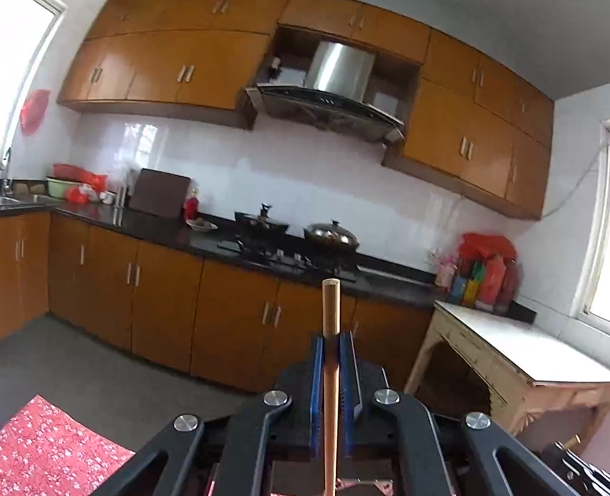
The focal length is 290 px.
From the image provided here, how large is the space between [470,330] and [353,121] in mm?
1197

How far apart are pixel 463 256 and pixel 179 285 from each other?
173.6cm

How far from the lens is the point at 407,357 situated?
4.500 feet

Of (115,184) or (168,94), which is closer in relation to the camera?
(168,94)

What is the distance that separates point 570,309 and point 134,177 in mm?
2856

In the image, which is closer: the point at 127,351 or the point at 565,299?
the point at 565,299

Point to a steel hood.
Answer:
(333,88)

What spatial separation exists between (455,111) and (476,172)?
1.262 feet

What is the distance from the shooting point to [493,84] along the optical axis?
4.479 ft

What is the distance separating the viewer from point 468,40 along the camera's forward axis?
1.336 meters

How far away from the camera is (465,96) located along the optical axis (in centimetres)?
138.2

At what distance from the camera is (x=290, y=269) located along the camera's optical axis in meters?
1.348

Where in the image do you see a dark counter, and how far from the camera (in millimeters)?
(168,239), 1323 millimeters

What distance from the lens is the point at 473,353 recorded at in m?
0.873

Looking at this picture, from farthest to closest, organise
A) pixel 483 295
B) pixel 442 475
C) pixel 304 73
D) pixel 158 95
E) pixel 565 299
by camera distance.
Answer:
pixel 304 73 > pixel 483 295 > pixel 158 95 > pixel 565 299 > pixel 442 475

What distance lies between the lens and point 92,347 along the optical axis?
1.308 metres

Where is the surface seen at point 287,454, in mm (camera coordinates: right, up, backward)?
(-6, -52, -60)

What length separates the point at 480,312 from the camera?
1277mm

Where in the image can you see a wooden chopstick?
(331, 385)

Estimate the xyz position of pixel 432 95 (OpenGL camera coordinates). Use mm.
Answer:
(703, 888, -1386)
